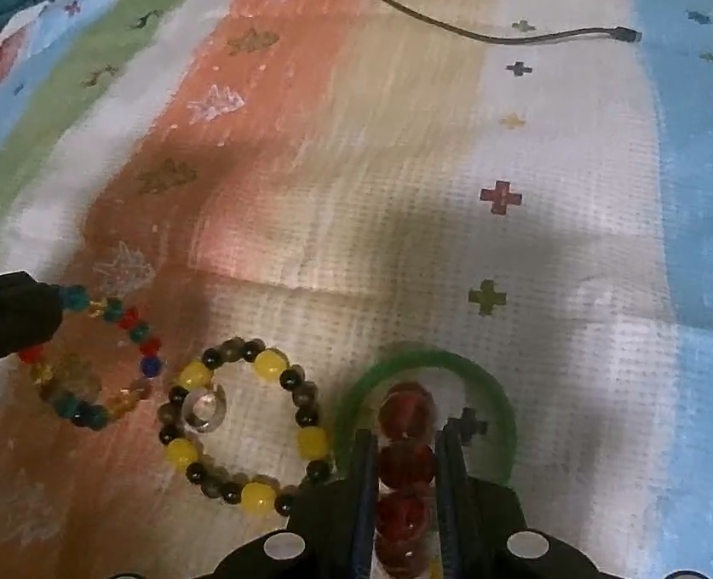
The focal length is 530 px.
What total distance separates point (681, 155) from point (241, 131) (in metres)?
0.26

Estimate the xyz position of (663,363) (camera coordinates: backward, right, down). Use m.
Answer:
(-0.188, 0.126, 0.029)

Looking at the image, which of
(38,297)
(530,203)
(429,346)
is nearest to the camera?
(38,297)

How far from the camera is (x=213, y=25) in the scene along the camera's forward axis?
377mm

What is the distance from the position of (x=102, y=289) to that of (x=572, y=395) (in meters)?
0.24

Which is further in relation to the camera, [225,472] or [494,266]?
[494,266]

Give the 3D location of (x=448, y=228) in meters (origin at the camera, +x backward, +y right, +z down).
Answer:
(-0.243, 0.043, -0.029)

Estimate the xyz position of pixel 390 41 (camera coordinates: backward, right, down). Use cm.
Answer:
(-32.8, 2.0, -16.9)

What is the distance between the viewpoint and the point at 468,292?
0.23m

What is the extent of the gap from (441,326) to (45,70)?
0.46 m

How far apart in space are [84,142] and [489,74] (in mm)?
277

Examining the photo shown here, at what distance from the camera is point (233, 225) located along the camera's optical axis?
268 mm

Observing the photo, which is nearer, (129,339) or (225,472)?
(225,472)

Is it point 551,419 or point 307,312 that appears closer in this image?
point 551,419

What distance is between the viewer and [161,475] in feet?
0.68

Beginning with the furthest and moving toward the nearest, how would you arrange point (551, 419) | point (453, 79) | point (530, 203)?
point (453, 79), point (530, 203), point (551, 419)

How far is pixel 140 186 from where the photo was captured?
0.965 feet

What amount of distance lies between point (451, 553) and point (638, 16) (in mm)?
398

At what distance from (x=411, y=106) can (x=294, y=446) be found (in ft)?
0.65

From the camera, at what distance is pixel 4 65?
0.45 meters

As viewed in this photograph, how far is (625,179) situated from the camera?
0.24m

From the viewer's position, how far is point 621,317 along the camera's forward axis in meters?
0.20

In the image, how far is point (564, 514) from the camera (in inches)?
6.76
